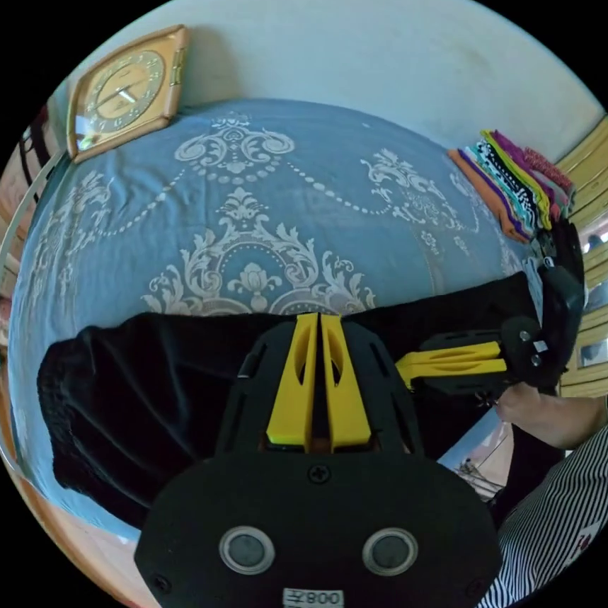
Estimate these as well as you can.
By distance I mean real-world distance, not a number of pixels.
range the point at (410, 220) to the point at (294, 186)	24.2 centimetres.
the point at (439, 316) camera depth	28.0 centimetres.
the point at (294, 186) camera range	32.7 centimetres.
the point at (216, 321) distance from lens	22.4 centimetres.
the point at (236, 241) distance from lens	26.9 centimetres.
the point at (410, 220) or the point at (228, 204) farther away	The point at (410, 220).
